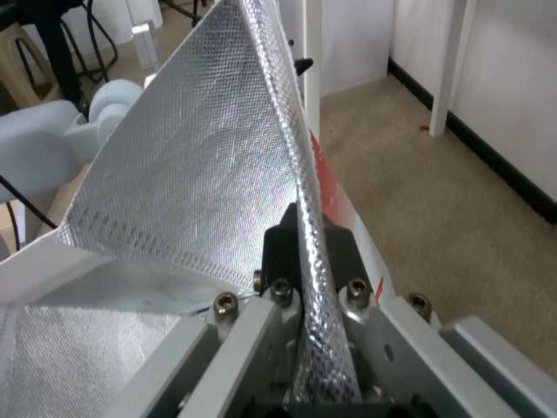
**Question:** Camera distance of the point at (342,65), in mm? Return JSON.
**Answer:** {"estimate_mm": 1377}

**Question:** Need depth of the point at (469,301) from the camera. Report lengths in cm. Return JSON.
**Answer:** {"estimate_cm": 74.1}

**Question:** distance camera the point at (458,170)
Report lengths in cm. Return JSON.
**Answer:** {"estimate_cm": 101.5}

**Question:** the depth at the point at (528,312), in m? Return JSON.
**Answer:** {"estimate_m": 0.704}

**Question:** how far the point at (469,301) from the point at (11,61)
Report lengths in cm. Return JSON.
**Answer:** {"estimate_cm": 197.7}

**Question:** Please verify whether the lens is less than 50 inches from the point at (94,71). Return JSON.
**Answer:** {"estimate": false}

